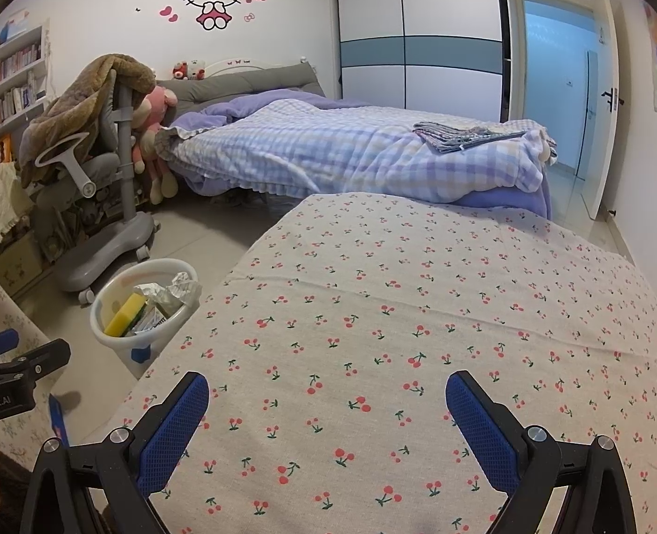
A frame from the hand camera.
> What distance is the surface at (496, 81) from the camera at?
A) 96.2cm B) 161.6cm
B) 161.6cm
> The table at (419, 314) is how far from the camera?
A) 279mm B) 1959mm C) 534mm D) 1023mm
A) 279mm
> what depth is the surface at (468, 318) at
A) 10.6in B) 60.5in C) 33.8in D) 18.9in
A) 10.6in
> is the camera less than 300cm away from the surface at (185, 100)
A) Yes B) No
A) Yes
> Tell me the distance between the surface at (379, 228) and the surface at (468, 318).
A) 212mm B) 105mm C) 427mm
A) 212mm
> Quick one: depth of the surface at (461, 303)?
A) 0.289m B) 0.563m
A) 0.289m
